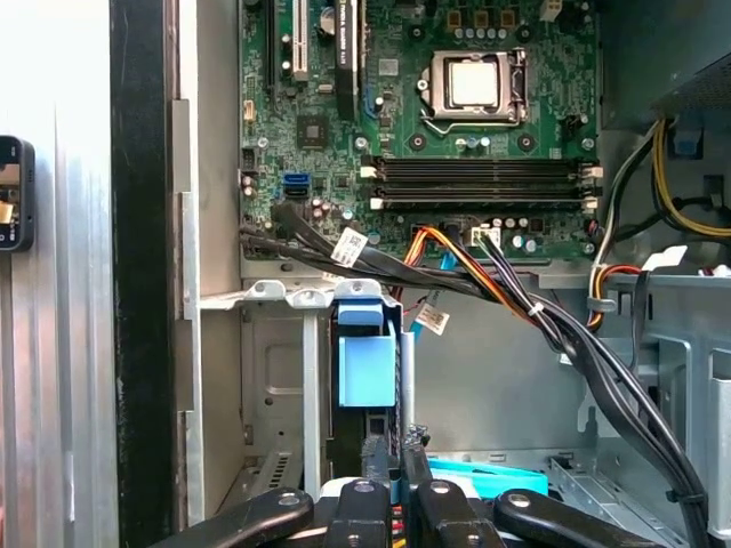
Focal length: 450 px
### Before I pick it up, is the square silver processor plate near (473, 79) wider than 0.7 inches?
Yes

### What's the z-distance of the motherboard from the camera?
12.1 inches

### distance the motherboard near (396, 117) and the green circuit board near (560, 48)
4.8 inches

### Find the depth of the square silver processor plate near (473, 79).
11.9 inches

